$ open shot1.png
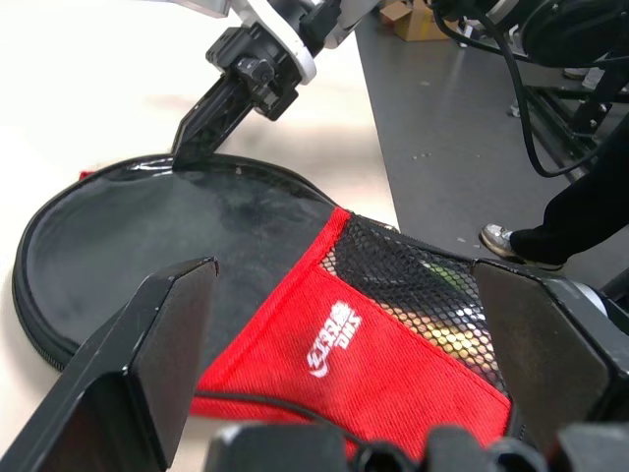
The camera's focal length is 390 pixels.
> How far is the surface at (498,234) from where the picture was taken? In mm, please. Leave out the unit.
1104
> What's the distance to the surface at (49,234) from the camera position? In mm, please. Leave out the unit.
213
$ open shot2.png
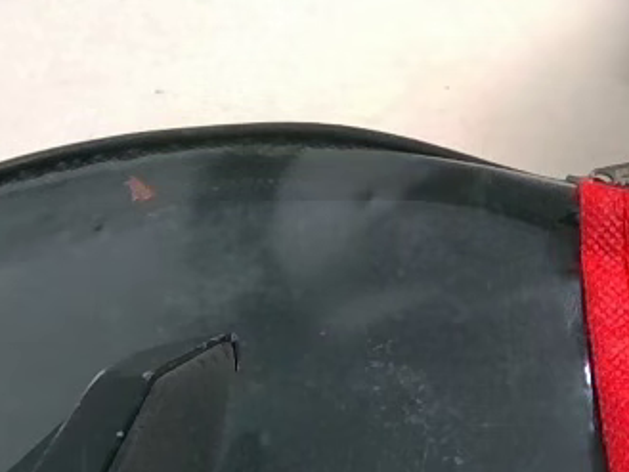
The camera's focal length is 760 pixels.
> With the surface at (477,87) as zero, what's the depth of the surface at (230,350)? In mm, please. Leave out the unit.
-88
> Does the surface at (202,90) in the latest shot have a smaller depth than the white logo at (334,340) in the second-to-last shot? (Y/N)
N
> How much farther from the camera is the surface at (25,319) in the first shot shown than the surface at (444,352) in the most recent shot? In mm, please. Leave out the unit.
67
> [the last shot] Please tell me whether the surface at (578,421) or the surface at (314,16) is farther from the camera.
surface at (314,16)
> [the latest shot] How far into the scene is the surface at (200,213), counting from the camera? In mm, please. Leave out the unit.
140
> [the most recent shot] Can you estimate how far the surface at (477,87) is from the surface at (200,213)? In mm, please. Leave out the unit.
94
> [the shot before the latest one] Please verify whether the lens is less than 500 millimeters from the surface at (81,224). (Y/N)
Y
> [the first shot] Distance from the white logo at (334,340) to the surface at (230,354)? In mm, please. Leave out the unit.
48
